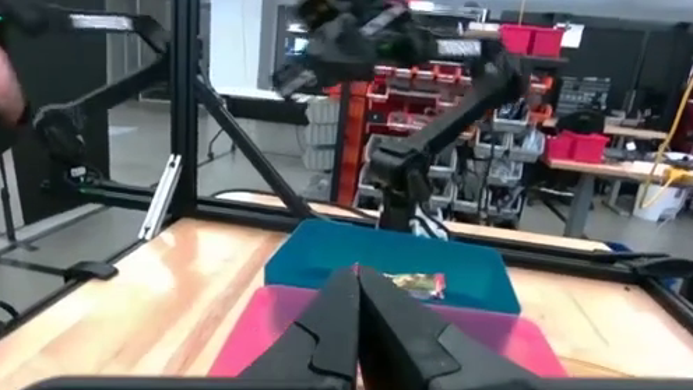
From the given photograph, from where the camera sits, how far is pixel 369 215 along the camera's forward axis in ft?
2.696

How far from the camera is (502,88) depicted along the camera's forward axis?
2.496 ft

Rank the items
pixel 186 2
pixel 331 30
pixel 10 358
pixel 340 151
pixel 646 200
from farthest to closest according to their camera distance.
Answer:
pixel 646 200
pixel 340 151
pixel 186 2
pixel 331 30
pixel 10 358

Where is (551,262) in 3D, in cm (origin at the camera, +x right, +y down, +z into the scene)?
(30.6, 10.1, 70.3)

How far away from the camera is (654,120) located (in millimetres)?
3713

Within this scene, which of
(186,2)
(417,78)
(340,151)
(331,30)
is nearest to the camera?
(331,30)

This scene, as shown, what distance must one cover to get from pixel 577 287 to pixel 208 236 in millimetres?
543

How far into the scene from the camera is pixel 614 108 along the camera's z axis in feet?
12.544

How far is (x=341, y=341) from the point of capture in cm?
6.7

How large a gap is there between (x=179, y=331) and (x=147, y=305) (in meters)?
0.064

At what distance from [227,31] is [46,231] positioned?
2579mm

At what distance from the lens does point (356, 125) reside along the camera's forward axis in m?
2.630

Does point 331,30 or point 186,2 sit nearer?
point 331,30

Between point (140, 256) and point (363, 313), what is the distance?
0.585 m

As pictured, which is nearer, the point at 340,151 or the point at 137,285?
the point at 137,285

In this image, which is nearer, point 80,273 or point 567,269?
point 80,273

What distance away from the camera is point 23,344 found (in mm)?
389

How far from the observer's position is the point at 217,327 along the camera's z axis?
46.1 cm

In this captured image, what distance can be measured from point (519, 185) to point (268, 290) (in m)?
2.009

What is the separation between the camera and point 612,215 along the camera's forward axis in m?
3.575

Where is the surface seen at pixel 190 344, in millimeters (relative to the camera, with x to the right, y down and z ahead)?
(-153, 146, 426)

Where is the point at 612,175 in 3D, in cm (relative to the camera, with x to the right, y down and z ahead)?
(117.8, -8.6, 210.7)

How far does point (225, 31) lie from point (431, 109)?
2.730m
